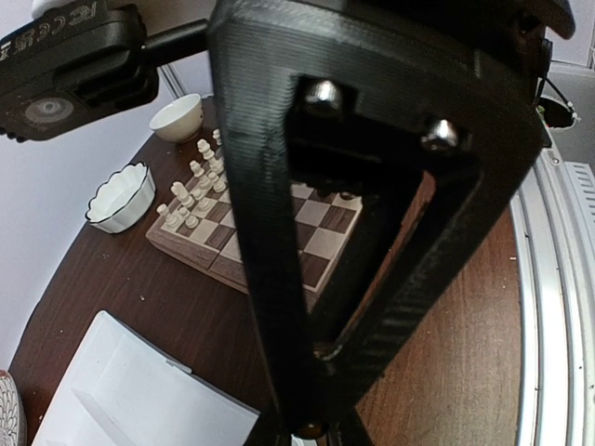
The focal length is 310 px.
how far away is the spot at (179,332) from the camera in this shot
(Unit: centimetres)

Around 30.8 cm.

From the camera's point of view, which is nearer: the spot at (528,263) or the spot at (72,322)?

Going with the spot at (528,263).

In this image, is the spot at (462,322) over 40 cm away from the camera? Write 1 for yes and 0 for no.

0

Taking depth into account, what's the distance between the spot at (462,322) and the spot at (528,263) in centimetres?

Estimated: 9.1 cm.

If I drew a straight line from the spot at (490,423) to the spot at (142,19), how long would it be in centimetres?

My estimate is 29.4 cm.

